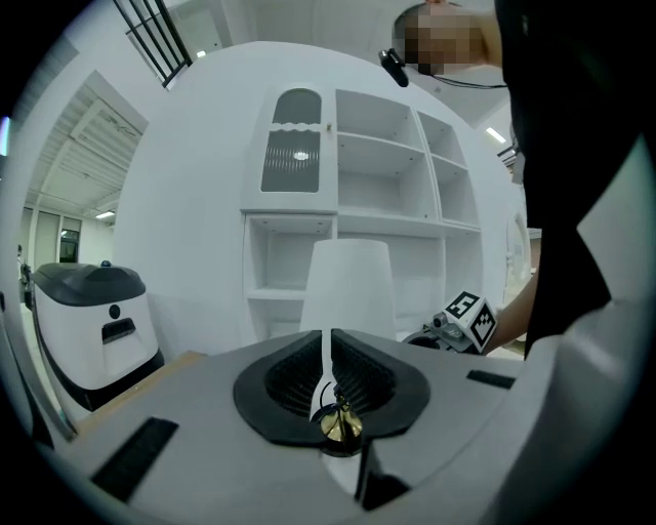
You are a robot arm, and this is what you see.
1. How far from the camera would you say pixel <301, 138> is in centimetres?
44.3
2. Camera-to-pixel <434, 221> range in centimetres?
51.7
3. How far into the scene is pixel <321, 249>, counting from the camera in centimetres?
20.5
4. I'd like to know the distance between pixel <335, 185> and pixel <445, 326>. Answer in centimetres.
45.4
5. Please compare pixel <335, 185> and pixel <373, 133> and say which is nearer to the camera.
pixel <335, 185>
